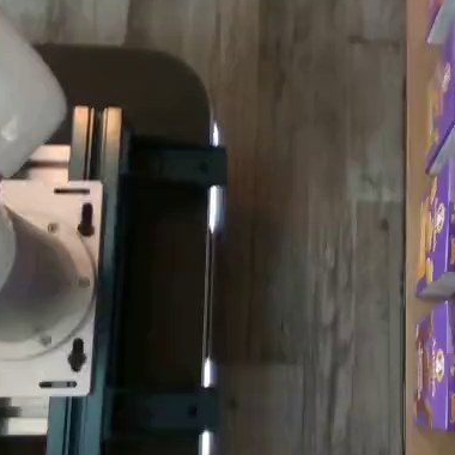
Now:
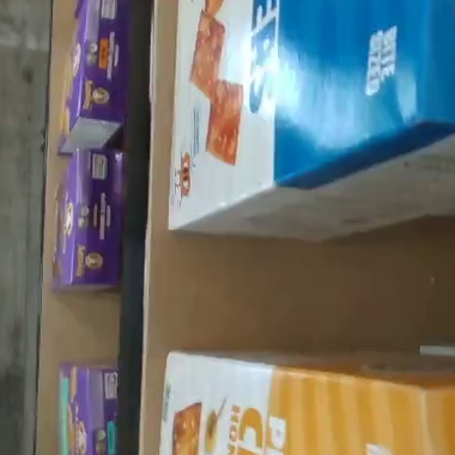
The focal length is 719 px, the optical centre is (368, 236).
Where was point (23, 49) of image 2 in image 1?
[380, 202]
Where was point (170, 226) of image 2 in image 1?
out of view
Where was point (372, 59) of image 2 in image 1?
out of view
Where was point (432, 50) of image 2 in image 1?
out of view
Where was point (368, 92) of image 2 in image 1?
out of view
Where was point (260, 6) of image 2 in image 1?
out of view
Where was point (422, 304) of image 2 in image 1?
out of view
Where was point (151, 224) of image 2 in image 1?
out of view
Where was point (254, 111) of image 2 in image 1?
out of view
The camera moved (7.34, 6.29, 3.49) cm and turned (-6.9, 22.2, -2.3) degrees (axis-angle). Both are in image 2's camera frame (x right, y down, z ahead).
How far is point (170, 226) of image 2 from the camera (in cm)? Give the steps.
Match in image 1: out of view, so can't triangulate
Depth ~ 31.9 cm
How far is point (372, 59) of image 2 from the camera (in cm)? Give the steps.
Match in image 1: out of view, so can't triangulate
Depth ~ 15.7 cm
